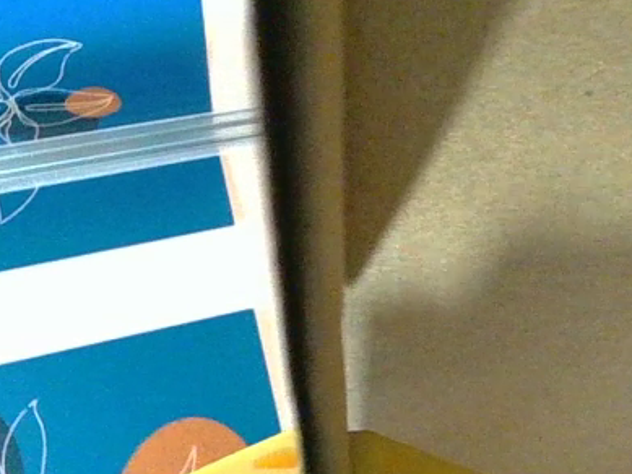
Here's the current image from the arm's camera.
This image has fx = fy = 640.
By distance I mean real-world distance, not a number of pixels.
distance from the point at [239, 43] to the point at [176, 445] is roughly 44.5 cm
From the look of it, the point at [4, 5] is 55.7 cm from the camera.
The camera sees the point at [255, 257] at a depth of 78.7 cm.
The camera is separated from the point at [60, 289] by 75.1 cm.
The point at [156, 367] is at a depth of 73.2 cm.
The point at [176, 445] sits 70.6 cm from the camera.
